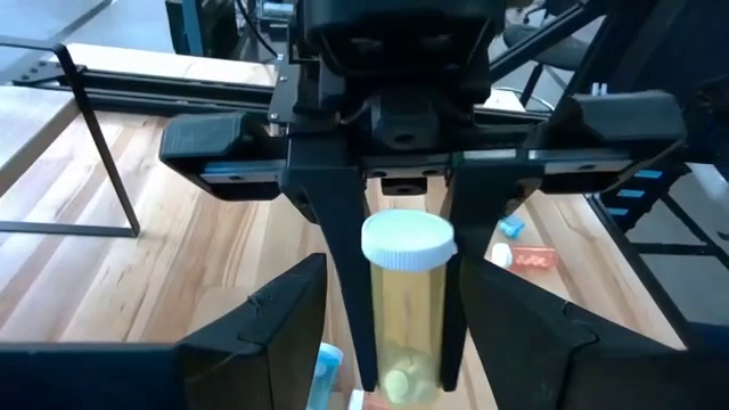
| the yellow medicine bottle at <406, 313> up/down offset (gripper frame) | Down 12mm |
